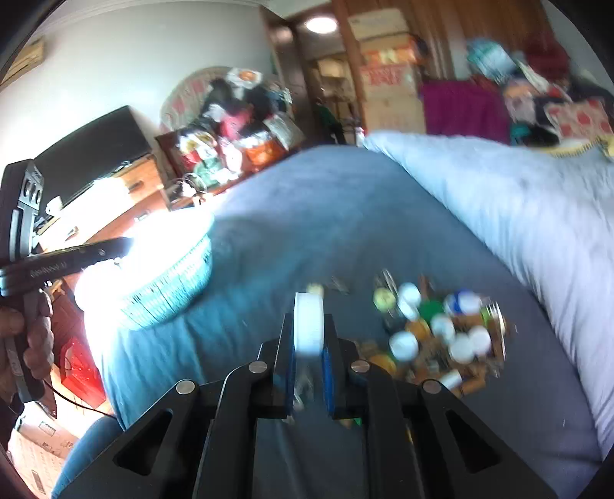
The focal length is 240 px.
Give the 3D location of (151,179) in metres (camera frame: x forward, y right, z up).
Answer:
(1.056, -0.866, 0.449)

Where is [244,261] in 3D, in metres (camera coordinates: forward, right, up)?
(0.488, -0.131, -0.002)

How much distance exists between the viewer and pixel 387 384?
65 millimetres

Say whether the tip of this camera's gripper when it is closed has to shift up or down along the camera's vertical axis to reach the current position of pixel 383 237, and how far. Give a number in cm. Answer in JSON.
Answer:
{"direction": "up", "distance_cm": 8.3}

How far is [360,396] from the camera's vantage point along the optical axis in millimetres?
66

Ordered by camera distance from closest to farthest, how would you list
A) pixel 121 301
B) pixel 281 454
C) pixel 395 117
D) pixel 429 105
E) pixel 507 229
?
pixel 281 454, pixel 121 301, pixel 507 229, pixel 429 105, pixel 395 117

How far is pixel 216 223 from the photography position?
0.685 m

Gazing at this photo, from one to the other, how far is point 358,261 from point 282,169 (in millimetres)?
784

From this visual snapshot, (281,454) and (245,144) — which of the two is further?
(245,144)

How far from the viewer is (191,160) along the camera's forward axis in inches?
57.50

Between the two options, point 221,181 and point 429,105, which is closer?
point 429,105

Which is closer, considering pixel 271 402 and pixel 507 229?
pixel 271 402

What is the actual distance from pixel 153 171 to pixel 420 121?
64.80 inches

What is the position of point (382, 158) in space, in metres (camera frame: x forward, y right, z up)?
(0.915, 0.329, 0.440)

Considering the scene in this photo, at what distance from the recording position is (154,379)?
0.864 feet

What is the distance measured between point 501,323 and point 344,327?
0.224 metres

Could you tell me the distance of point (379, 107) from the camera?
51.86 inches

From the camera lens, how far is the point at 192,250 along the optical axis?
0.344 meters

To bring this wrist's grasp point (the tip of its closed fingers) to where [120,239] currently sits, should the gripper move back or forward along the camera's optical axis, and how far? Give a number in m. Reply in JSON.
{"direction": "forward", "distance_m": 0.038}

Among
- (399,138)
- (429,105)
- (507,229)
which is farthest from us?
(429,105)

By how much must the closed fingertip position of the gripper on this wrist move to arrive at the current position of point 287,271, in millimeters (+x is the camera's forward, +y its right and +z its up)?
(303, -36, 16)

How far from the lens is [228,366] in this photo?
0.926 ft

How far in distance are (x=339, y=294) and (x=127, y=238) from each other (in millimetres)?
299

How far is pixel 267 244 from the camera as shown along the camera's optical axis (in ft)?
1.724

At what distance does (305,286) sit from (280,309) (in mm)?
62

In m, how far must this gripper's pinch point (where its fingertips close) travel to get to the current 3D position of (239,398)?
0.072

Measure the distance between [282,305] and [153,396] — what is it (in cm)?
25.0
